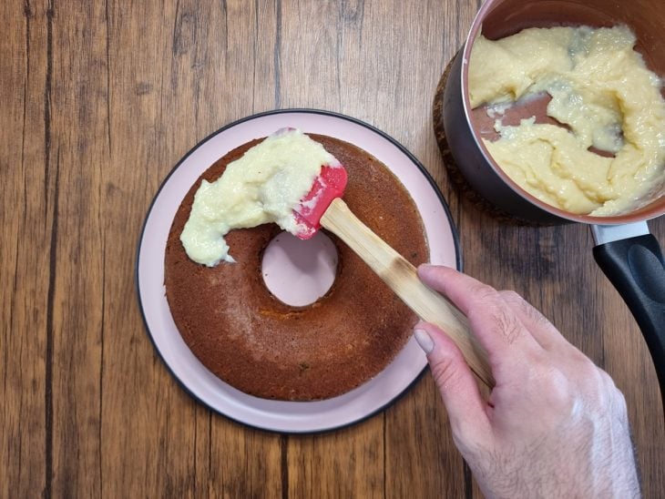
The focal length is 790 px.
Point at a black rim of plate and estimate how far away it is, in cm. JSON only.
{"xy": [249, 119], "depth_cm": 73.0}
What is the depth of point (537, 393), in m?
0.565
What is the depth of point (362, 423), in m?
0.753
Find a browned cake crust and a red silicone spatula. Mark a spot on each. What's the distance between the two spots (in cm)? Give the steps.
Browned cake crust: at (291, 331), depth ≈ 68.9 cm
Red silicone spatula: at (386, 263), depth ≈ 64.9 cm
Gap across the image ≈ 10.0 cm
Depth gap = 68.9 − 64.9 = 4.0 cm
Distance = √(gap across the image² + depth gap²) = √(10.0² + 4.0²) = 10.8 cm
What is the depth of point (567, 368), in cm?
57.9
